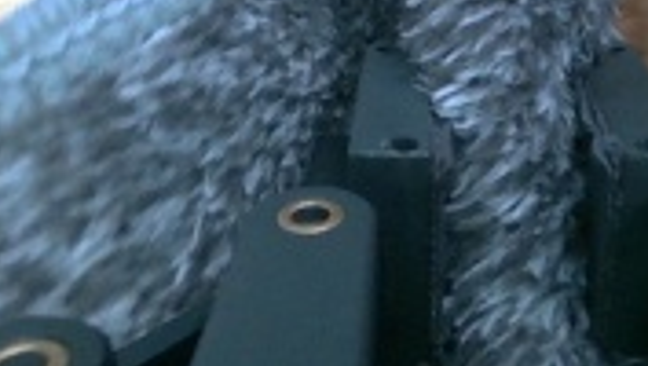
When the spot at pixel (280, 305) and the spot at pixel (34, 261) are compared by camera distance, the farther is the spot at pixel (34, 261).
Going straight from the spot at pixel (481, 334) to the spot at pixel (389, 89) covers 1.2in.
The spot at pixel (481, 334) is at a depth of 3.4in.
The estimated depth of the spot at pixel (503, 155) from the camera is 3.5in.
In the real scene, the spot at pixel (503, 155) and the spot at pixel (280, 305) are separated by 1.4in, point to point.
The depth of the spot at pixel (459, 104) is 3.6in.
